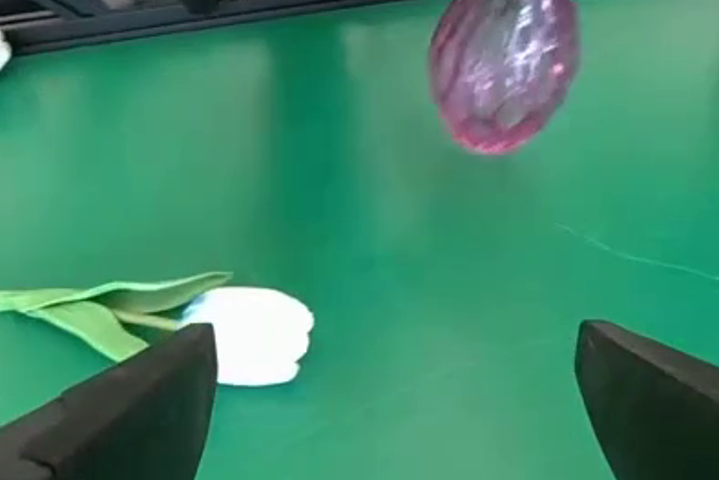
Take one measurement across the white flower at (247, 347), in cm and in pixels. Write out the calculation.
True size: about 3.6 cm
Edges: (247, 287), (247, 386)
Size in the image = 386 - 287 = 99 px
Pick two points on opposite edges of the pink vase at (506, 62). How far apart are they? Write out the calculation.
True size: about 5.6 cm
Edges: (431, 83), (577, 44)
Size in the image = sqrt((577 - 431)^2 + (83 - 44)^2) = 151 px
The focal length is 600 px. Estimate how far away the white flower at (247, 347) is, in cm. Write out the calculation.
Distance from the camera = focal length * true size / size in the image = 600 * 3.6 / 99 = 21.8 cm
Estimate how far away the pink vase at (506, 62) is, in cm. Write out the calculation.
Distance from the camera = focal length * true size / size in the image = 600 * 5.6 / 151 = 22.3 cm
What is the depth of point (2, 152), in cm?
32.7
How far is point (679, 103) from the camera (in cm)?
31.0
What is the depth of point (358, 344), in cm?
23.4
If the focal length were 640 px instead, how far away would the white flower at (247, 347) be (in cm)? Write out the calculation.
Distance from the camera = focal length * true size / size in the image = 640 * 3.6 / 99 = 23.3 cm
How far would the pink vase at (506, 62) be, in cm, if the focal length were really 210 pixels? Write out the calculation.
Distance from the camera = focal length * true size / size in the image = 210 * 5.6 / 151 = 7.8 cm
